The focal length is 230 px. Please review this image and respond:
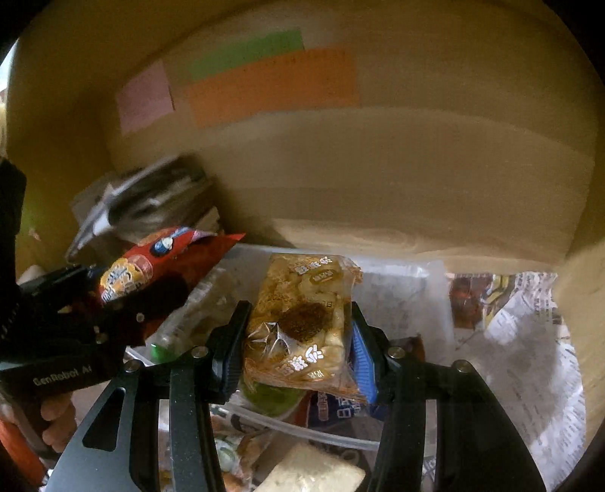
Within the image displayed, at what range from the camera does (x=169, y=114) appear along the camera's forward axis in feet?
0.806

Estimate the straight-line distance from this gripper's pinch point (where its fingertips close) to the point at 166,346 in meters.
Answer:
0.113

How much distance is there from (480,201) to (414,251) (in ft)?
0.335

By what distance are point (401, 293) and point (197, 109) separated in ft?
1.102

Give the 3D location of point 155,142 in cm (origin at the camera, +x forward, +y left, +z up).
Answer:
(28.3, 21.4, 16.5)

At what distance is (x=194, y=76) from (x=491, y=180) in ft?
1.146

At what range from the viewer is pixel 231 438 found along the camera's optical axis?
12.1 centimetres

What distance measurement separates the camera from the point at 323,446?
11.6 cm

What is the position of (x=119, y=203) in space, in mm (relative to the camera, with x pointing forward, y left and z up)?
(200, 194, 52)

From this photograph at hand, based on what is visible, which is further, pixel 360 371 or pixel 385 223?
pixel 385 223

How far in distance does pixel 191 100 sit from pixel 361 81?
20.2 centimetres

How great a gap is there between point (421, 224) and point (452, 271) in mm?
79

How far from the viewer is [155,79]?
0.694ft

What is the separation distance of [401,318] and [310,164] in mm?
194

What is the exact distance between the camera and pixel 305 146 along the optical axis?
0.227m

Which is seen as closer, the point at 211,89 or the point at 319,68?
the point at 319,68

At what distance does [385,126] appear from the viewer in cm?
18.5

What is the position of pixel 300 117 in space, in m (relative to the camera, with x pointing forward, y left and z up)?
(0.208, -0.005, 0.133)

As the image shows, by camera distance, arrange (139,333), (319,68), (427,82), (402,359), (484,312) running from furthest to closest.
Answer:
(484,312)
(319,68)
(427,82)
(139,333)
(402,359)

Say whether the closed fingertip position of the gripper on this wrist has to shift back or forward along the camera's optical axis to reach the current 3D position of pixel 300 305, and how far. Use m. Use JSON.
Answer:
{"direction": "back", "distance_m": 0.023}

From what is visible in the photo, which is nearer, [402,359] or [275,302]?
[402,359]

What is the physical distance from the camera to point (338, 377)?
0.089m

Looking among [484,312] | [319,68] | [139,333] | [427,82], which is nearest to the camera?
[139,333]

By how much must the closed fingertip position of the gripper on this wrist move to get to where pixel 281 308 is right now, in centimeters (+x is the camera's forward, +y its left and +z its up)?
(-2.3, 0.8, 1.0)

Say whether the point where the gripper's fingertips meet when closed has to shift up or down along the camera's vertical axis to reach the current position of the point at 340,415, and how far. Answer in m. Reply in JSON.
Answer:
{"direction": "down", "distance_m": 0.079}

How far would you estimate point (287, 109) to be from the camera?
20.6cm

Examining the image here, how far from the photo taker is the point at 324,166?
235 millimetres
